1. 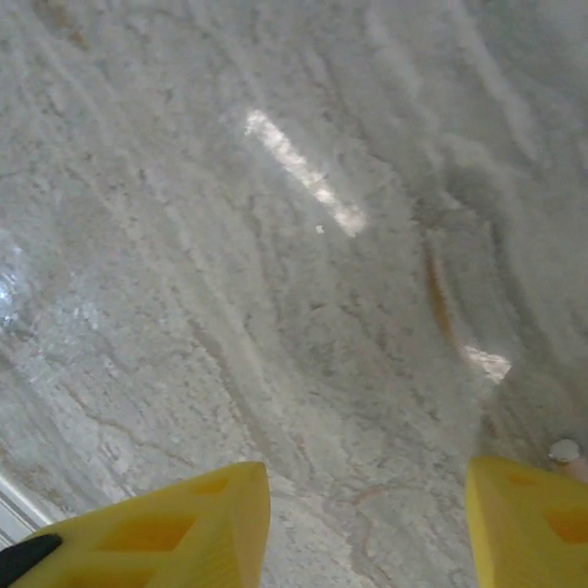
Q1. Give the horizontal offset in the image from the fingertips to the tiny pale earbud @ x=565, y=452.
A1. Right by 37 mm

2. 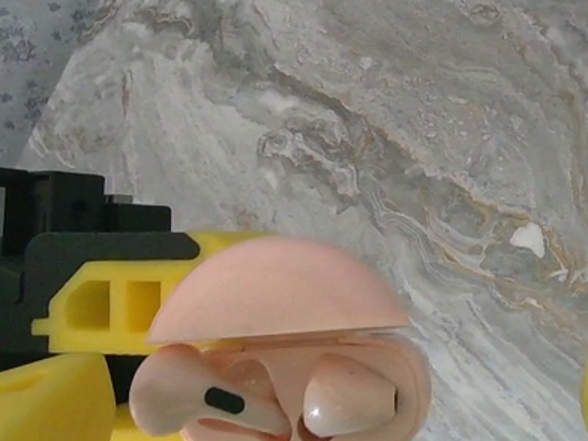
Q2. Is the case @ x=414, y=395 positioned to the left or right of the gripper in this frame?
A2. Right

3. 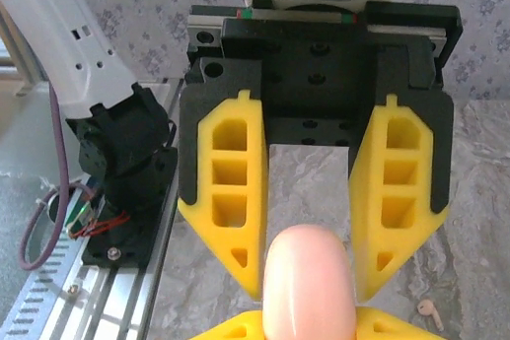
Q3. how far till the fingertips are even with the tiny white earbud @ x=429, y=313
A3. About 227 mm

